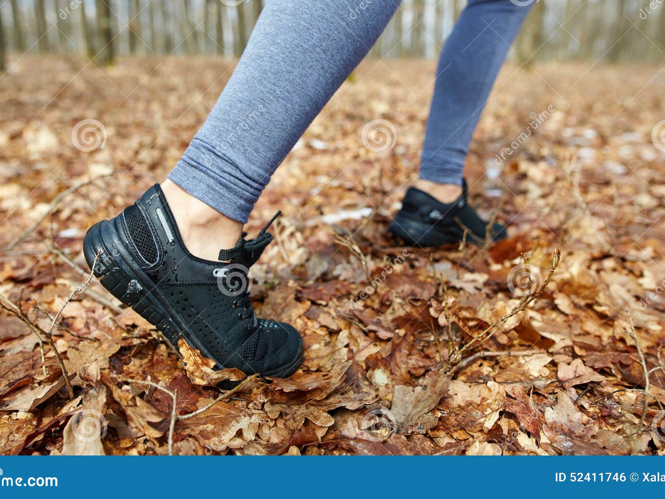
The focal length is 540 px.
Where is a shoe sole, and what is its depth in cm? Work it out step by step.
Pixel: (146, 292)
Edges: (82, 244), (283, 377)
Size in the image = √((283 − 82)² + (377 − 244)²) = 241 px
True size ≈ 23.9 cm
Depth = focal length × true size ÷ size in the image = 540 × 23.9 ÷ 241 = 53.6 cm
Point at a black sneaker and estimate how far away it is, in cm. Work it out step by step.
Pixel: (191, 287)
Edges: (101, 221), (297, 367)
Size in the image = √((297 − 101)² + (367 − 221)²) = 244 px
True size ≈ 24.6 cm
Depth = focal length × true size ÷ size in the image = 540 × 24.6 ÷ 244 = 54.4 cm
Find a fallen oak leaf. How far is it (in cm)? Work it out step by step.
Pixel: (204, 367)
Edges: (176, 345), (241, 380)
Size in the image = √((241 − 176)² + (380 − 345)²) = 74 px
True size ≈ 7.5 cm
Depth = focal length × true size ÷ size in the image = 540 × 7.5 ÷ 74 = 54.7 cm
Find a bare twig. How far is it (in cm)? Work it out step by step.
Pixel: (643, 365)
Edges: (628, 311), (644, 427)
Size in the image = √((644 − 628)² + (427 − 311)²) = 117 px
True size ≈ 11.4 cm
Depth = focal length × true size ÷ size in the image = 540 × 11.4 ÷ 117 = 52.6 cm
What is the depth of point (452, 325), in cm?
65.0
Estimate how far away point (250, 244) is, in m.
0.555
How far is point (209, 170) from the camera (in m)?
0.505
